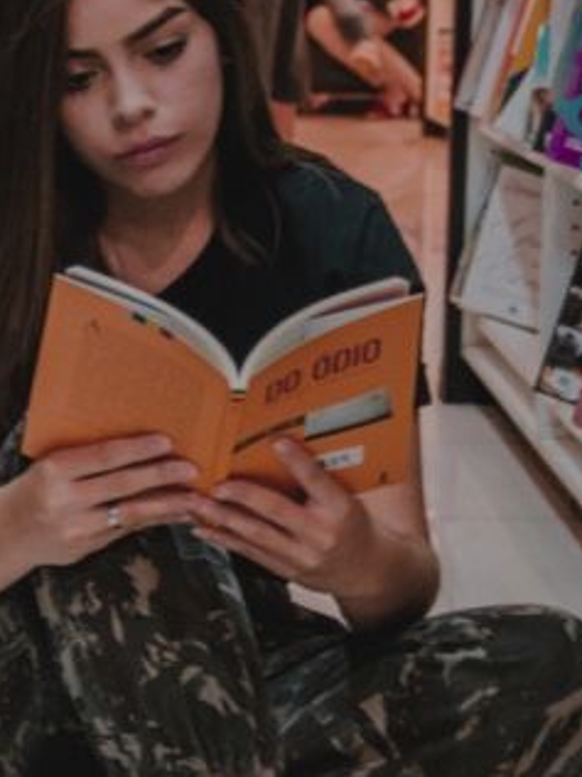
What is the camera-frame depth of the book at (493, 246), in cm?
369.5
